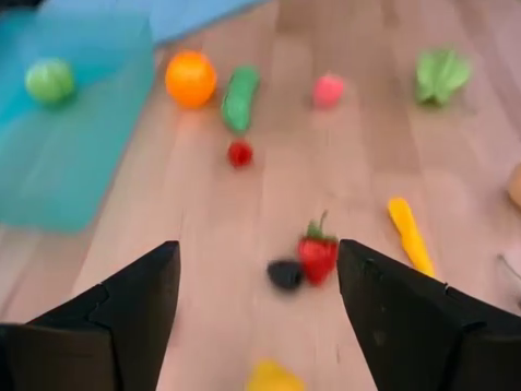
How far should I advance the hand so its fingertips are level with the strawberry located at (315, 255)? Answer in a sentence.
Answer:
I'd say 131 millimetres.
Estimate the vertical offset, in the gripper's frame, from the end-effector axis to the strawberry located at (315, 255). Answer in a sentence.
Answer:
Move the gripper 71 millimetres down.
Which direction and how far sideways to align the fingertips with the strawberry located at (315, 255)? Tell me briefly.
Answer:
About 59 millimetres right.
